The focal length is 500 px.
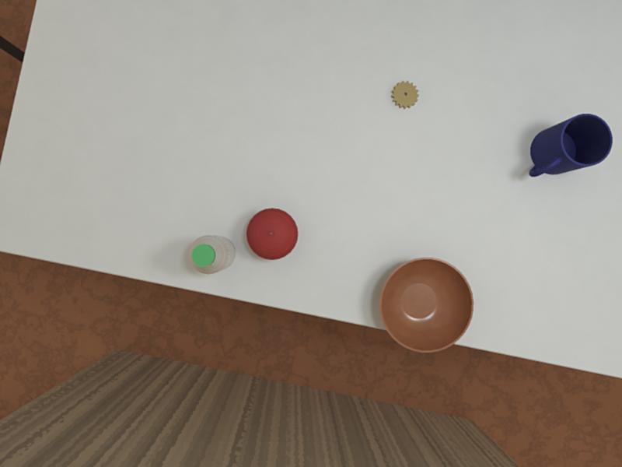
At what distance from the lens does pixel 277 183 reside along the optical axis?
80.4 cm

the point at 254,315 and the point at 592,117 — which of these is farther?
the point at 254,315

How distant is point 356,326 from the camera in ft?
5.416

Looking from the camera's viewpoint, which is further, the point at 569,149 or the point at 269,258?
the point at 569,149

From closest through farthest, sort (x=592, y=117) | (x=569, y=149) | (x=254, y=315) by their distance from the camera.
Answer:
(x=592, y=117)
(x=569, y=149)
(x=254, y=315)

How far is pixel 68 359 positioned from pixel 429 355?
1.180m

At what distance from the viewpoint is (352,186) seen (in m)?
0.808

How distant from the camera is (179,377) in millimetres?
1463

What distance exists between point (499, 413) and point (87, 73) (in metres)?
1.566

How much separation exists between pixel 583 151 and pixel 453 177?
206 mm

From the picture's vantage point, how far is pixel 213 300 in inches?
64.41

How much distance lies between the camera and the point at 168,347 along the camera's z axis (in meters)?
1.628

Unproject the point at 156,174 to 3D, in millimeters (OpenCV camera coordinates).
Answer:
(-247, -94, 797)

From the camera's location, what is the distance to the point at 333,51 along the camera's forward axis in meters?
0.810

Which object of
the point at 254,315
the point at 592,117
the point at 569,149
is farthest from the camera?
the point at 254,315

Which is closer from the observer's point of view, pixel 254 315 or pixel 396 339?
pixel 396 339

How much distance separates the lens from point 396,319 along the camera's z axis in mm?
794

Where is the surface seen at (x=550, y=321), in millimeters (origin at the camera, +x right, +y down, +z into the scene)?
(391, 144, 816)

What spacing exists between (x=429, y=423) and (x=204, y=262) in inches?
44.88

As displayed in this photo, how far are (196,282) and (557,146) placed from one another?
58.7cm

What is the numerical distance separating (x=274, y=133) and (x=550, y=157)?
43.1 cm

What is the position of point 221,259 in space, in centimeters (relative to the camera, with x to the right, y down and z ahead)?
(-12.5, 3.6, 69.2)

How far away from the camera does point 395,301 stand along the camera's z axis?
0.802 meters
